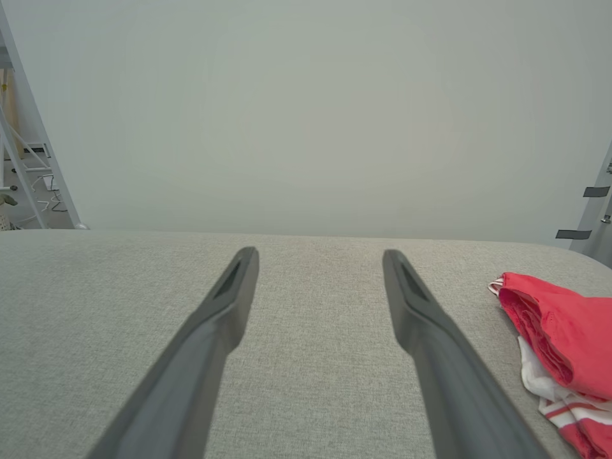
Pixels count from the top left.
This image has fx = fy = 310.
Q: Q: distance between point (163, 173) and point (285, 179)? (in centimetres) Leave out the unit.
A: 28.7
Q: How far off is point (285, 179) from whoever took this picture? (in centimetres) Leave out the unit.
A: 67.6
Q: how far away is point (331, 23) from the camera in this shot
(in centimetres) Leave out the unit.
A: 53.1
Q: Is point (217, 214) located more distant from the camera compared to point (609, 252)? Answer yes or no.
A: No
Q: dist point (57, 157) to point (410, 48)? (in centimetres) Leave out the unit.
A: 82.7
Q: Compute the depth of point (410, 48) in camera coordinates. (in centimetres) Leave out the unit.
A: 53.0
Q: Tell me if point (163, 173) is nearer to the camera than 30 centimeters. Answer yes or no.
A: No
